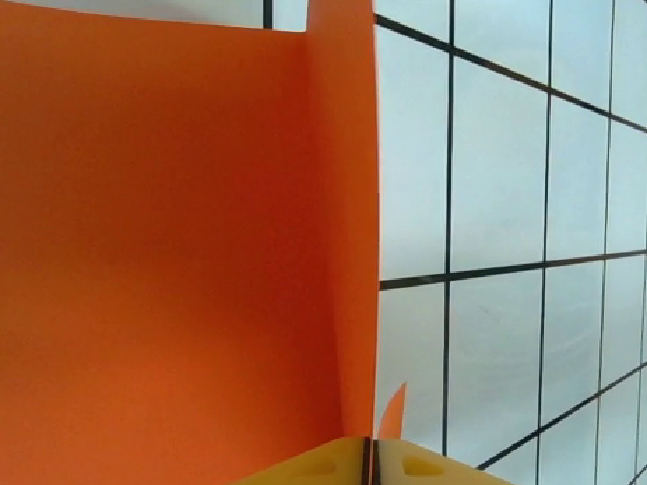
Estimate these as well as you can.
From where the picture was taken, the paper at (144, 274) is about 6 inches away.
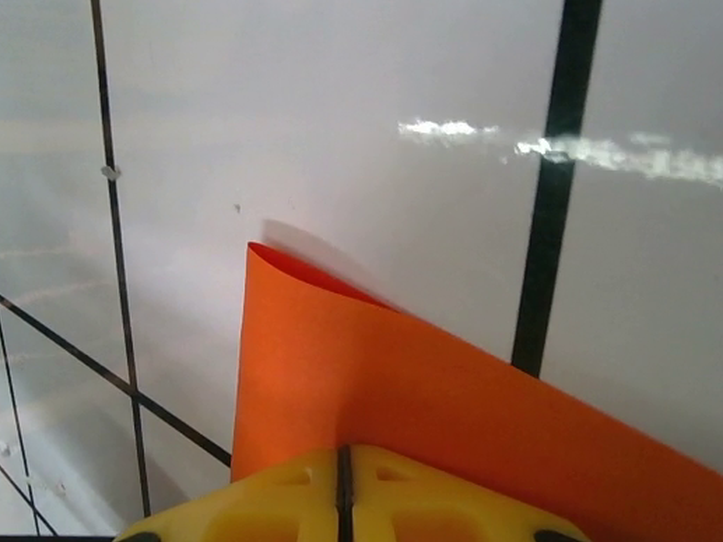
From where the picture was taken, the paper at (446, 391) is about 3 inches away.
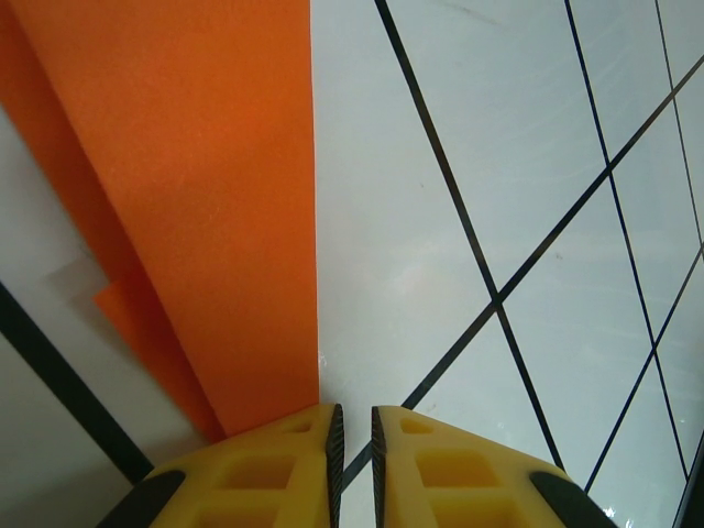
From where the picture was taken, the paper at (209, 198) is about 3 inches away.
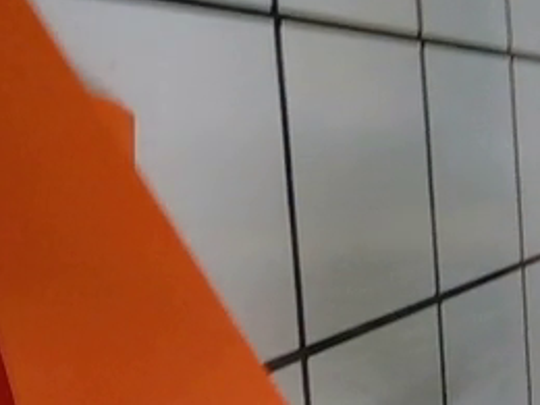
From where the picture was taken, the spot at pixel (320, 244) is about 10 inches away.
